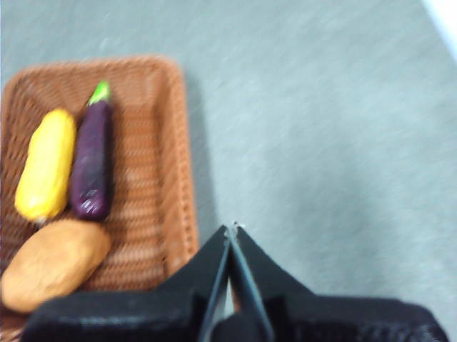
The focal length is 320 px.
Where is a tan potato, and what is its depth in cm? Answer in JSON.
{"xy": [53, 264], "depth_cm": 26.2}
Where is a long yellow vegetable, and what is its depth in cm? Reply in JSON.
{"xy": [46, 164], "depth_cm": 32.3}
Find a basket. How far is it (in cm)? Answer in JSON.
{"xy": [161, 153], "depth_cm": 38.3}
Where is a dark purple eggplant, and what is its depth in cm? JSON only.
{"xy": [92, 167], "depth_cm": 32.8}
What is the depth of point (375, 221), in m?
0.370
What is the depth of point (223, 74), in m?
0.471
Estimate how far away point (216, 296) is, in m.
0.087
